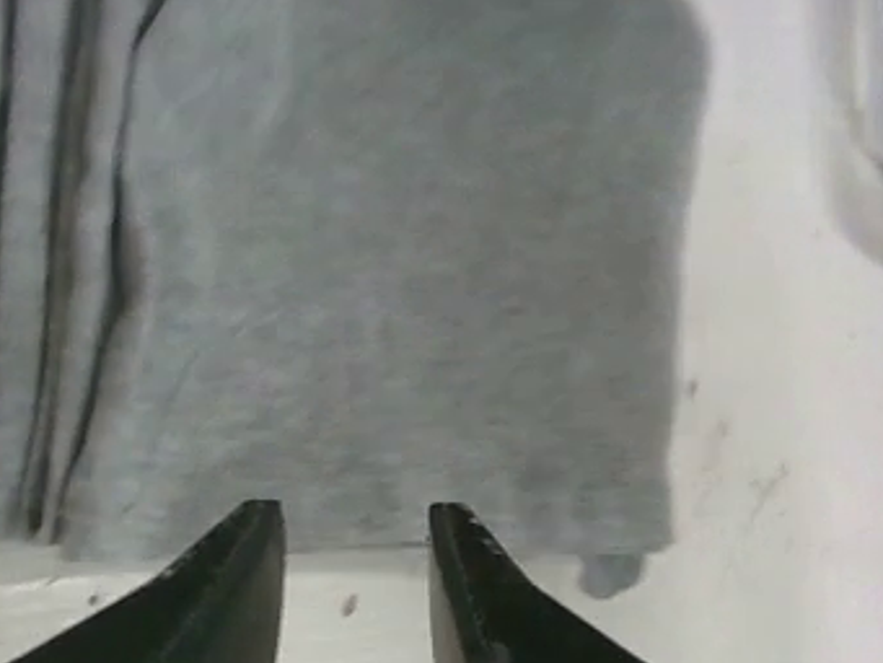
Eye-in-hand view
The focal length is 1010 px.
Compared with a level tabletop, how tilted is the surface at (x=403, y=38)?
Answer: 7°
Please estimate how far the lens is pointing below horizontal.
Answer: 38°
